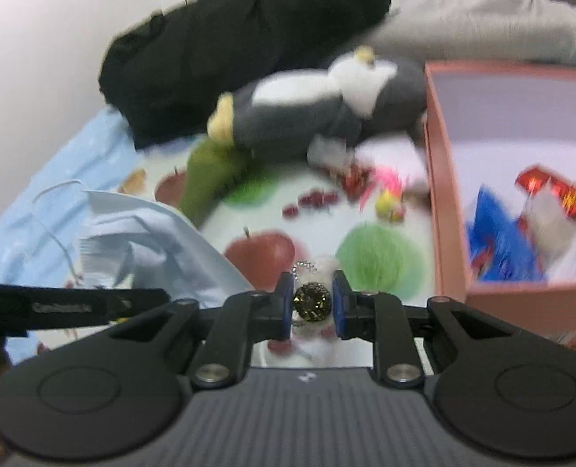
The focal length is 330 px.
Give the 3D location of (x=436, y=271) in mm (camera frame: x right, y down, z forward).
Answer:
(137, 38, 280)

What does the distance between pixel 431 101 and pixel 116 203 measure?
1.105 ft

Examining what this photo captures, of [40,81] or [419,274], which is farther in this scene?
[40,81]

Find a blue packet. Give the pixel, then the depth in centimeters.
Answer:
(502, 246), 20.7 centimeters

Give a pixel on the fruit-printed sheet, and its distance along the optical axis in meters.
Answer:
(370,255), 0.327 meters

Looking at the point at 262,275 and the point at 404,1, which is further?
the point at 404,1

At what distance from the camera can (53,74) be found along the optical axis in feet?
3.66

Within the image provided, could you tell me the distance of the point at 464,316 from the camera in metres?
0.08

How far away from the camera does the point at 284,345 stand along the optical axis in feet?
0.91

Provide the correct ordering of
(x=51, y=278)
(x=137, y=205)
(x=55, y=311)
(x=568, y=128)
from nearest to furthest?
(x=55, y=311) → (x=137, y=205) → (x=568, y=128) → (x=51, y=278)

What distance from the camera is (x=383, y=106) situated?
0.40 meters

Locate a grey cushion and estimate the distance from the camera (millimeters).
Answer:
(502, 22), 466 millimeters

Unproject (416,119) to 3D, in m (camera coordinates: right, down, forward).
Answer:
(0.186, -0.163, 0.426)

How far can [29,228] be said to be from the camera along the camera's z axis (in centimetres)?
53.4

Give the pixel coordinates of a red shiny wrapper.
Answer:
(555, 189)

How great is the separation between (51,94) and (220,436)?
5.563 feet

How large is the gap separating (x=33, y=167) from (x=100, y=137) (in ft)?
2.29

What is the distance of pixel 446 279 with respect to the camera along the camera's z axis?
21.7 cm

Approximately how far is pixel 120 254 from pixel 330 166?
0.28 metres

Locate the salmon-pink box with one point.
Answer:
(445, 175)

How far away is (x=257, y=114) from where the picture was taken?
402 millimetres

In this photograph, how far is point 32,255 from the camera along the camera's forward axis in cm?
46.2
